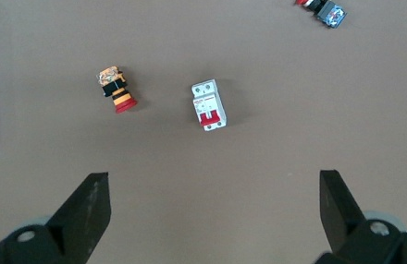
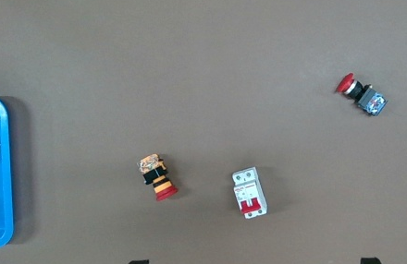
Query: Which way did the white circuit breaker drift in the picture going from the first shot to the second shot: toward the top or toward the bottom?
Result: Toward the bottom
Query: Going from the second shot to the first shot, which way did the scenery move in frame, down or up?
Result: Up
